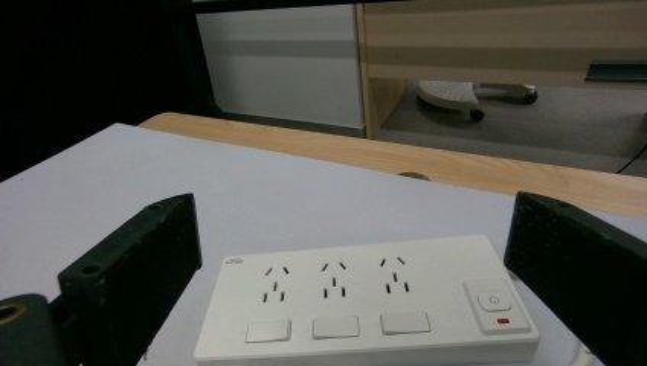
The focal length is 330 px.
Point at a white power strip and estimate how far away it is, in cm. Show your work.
Position in the image: (409, 302)
Opposite edges: (210, 306), (519, 299)
Apparent size = √((519 − 210)² + (306 − 299)²) = 309 px
Actual size ≈ 20.9 cm
Distance = focal length × actual size / apparent size = 330 × 20.9 / 309 = 22.3 cm
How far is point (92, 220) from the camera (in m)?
0.385
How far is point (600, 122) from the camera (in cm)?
152.4
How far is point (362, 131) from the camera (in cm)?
160.2
